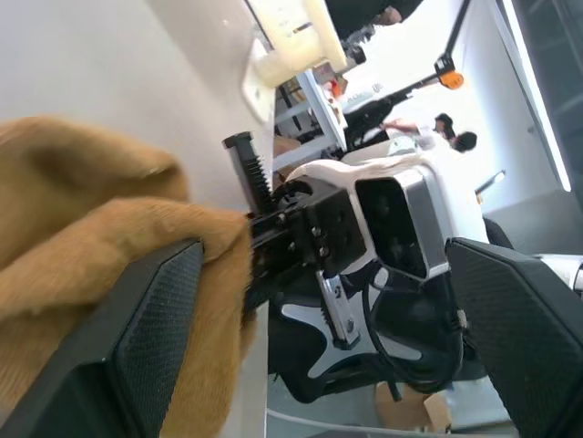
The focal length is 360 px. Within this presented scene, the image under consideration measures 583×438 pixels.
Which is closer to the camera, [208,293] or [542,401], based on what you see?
[542,401]

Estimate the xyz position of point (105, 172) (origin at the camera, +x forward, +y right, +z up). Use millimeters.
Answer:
(104, -54, 14)

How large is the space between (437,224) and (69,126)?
122 millimetres

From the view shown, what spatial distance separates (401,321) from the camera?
83.7 centimetres

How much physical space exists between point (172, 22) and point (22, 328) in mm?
264

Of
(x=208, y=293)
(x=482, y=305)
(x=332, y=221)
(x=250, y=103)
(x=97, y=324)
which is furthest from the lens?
(x=250, y=103)

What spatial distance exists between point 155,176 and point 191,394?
0.066 m

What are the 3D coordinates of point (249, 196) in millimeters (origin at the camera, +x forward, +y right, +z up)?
(189, -22, 13)

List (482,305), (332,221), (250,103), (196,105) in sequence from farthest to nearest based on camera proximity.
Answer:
(250,103) > (196,105) > (332,221) > (482,305)

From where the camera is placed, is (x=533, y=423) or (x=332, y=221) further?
(x=332, y=221)

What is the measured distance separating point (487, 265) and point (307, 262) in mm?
96

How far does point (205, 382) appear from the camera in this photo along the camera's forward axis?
104mm

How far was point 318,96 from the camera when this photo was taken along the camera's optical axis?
3.639 feet

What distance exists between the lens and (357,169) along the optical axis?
17.0cm

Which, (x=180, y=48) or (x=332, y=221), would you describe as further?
(x=180, y=48)

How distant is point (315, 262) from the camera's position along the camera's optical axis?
0.553 feet

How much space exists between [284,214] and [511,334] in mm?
112

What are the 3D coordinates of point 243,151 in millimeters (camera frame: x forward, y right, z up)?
(180, -24, 35)

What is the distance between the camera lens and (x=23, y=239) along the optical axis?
92 mm

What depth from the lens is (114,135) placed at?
104 millimetres

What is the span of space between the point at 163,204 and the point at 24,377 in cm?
5.0

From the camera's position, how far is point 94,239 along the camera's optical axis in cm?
8.1

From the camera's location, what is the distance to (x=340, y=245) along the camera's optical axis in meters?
0.171
